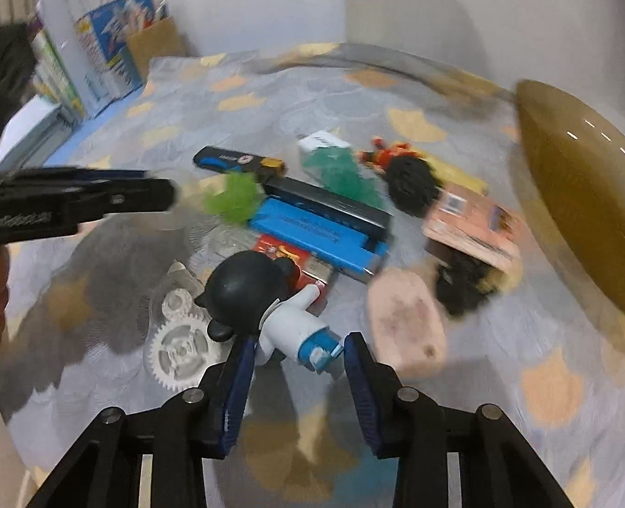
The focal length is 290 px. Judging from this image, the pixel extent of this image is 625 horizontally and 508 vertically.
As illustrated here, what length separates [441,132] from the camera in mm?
230

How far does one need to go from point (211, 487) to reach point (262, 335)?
0.082 metres

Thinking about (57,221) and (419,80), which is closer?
(57,221)

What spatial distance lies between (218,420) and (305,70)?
1.119ft

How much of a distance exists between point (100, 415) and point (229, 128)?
0.866 ft

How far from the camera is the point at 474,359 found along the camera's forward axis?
12.3cm

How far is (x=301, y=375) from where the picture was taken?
128 millimetres

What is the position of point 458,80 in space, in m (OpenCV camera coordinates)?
(0.166, -0.197, 0.248)

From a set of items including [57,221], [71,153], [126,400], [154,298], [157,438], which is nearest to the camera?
[157,438]

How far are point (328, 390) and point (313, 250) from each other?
7.3 centimetres

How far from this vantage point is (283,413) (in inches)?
4.63

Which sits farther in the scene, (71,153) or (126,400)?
(71,153)

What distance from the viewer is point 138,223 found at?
0.194m

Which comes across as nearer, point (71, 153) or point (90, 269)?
point (90, 269)

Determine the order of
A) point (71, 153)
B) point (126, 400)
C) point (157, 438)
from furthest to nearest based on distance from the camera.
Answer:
point (71, 153), point (126, 400), point (157, 438)

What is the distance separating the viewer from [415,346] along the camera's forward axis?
0.124m

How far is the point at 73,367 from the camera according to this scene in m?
0.128

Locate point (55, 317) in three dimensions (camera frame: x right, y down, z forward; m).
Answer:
(-0.197, 0.047, 0.149)

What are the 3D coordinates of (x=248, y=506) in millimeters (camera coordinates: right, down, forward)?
(-27, 116, 90)

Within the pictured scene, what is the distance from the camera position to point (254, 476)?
99mm

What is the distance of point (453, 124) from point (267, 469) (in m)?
0.308

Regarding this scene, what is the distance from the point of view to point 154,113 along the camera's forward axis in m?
0.311
